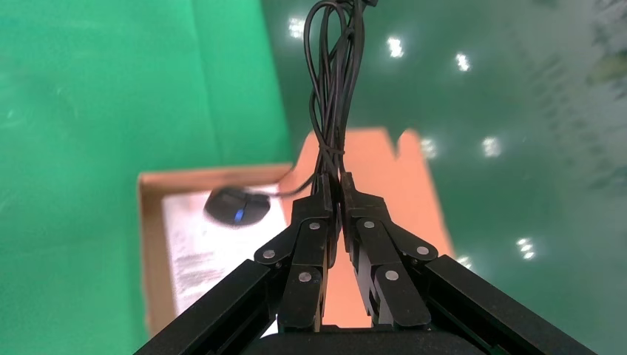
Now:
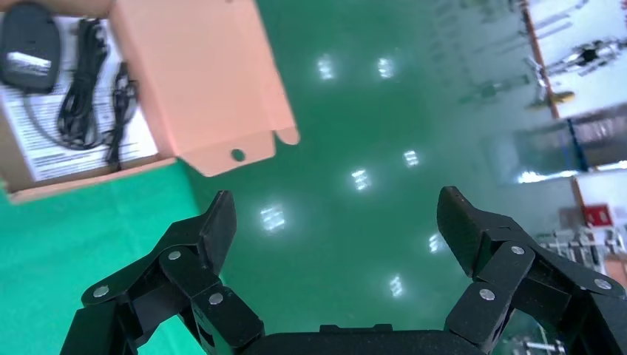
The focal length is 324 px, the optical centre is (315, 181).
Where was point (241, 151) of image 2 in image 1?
hidden
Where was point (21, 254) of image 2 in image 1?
out of view
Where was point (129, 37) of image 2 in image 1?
hidden
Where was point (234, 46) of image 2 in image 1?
[403, 201]
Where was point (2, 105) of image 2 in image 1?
[173, 284]
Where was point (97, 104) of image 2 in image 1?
hidden
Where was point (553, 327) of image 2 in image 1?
on the gripper
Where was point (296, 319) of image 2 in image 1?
out of view
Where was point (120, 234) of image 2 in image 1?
out of view
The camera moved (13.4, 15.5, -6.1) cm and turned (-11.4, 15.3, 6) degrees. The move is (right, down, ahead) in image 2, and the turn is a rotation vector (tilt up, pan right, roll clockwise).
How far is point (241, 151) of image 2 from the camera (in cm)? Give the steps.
Match in image 1: hidden, so can't triangulate
Estimated depth ≈ 52.5 cm
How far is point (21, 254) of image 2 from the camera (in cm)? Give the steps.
Match in image 1: out of view, so can't triangulate
Estimated depth ≈ 36.5 cm
